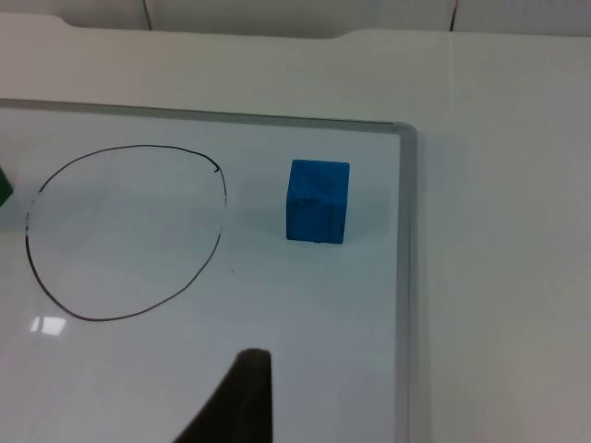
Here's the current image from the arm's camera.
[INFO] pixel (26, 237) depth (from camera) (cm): 49.4
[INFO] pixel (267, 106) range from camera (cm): 61.7
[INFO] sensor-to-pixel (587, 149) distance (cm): 55.7
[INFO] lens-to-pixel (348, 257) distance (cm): 47.2
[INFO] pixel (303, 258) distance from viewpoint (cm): 47.1
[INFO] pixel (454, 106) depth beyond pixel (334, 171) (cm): 14.3
